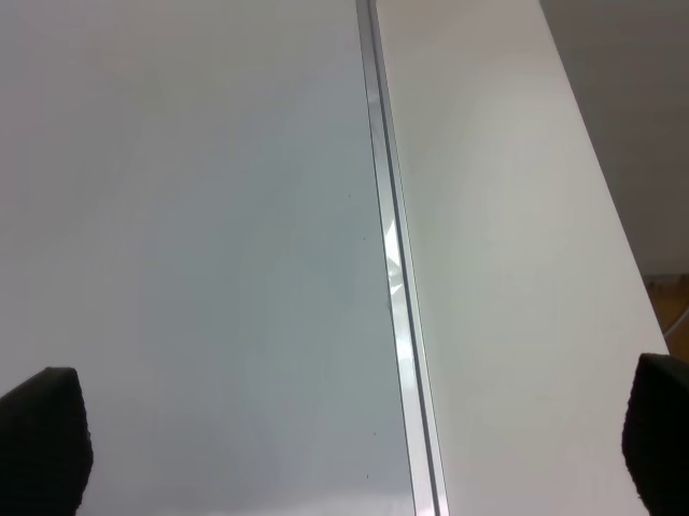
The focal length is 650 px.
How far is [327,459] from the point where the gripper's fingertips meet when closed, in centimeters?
25.1

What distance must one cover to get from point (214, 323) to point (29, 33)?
1.110ft

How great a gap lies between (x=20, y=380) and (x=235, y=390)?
0.12m

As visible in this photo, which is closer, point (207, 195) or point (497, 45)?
point (207, 195)

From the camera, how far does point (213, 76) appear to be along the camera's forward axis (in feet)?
1.78

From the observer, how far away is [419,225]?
461 mm

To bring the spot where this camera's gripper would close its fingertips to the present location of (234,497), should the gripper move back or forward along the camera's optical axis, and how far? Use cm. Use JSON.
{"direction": "forward", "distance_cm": 22.2}

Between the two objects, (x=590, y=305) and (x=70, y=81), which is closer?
(x=590, y=305)

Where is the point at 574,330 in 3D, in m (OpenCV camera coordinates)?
(0.144, 0.045, 0.418)

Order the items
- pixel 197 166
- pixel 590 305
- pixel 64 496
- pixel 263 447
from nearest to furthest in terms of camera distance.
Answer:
pixel 64 496
pixel 263 447
pixel 590 305
pixel 197 166

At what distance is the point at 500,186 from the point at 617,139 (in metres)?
0.54

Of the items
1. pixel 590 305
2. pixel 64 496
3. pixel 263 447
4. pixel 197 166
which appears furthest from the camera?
pixel 197 166

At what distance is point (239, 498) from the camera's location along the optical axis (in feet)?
1.12

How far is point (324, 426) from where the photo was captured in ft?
1.21

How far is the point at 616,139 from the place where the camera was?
941mm

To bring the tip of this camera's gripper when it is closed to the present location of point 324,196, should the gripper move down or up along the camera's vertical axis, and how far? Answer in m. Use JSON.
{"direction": "up", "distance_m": 0.075}

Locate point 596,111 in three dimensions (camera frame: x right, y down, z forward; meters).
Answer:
(0.338, -0.200, 0.894)

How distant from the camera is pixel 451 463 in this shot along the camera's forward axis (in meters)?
0.36

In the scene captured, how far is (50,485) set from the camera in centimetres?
10.4

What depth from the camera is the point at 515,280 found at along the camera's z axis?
1.440ft

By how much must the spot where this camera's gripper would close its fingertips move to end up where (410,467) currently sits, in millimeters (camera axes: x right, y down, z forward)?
(32, 84, 238)

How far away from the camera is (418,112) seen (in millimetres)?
528

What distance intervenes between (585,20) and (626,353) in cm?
49.6

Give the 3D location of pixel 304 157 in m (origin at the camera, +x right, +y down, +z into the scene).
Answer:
(-0.032, -0.077, 0.494)

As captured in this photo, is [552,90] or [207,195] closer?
[207,195]

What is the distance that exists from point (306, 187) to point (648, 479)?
38.1 centimetres

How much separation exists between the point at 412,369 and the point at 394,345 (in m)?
0.02
